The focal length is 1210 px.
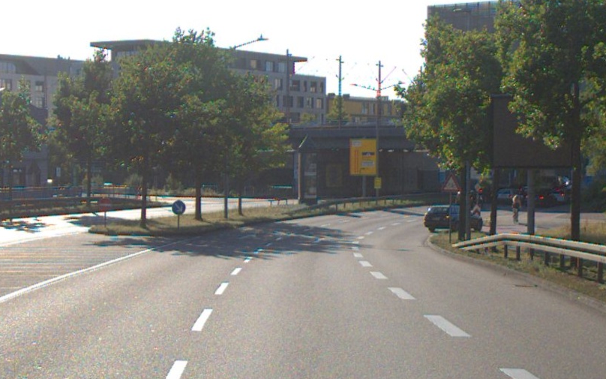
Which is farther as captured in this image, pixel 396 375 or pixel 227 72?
pixel 227 72

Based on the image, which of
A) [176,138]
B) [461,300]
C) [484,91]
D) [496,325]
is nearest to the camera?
[496,325]

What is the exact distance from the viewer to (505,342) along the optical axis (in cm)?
1439

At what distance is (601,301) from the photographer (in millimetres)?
19824

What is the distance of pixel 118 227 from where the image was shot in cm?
5142

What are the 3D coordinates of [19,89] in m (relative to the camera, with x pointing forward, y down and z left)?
(65.77, -5.15, 15.37)

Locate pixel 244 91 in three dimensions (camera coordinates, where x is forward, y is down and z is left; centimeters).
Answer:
(6641, -513, 318)

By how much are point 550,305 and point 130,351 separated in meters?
9.57

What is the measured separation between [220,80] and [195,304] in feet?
148

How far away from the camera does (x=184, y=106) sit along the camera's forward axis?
52060 mm

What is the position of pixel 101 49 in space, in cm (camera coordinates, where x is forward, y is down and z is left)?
(7871, -865, 1310)

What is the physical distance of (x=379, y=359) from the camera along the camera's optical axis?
12514 millimetres

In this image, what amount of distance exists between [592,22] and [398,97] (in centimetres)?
2561

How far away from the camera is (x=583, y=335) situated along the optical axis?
50.8 feet

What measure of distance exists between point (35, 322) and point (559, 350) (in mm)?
6560

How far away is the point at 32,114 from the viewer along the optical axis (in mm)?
66357

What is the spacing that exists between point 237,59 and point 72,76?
1733cm

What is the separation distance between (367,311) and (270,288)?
479 cm

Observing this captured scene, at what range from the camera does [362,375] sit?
36.2 feet

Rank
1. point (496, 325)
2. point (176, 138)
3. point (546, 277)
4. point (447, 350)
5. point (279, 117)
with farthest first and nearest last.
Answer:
point (279, 117) > point (176, 138) > point (546, 277) > point (496, 325) > point (447, 350)

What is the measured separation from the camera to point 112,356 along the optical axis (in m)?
12.2

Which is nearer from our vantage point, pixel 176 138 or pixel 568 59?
pixel 568 59

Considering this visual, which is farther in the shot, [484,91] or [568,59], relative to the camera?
[484,91]
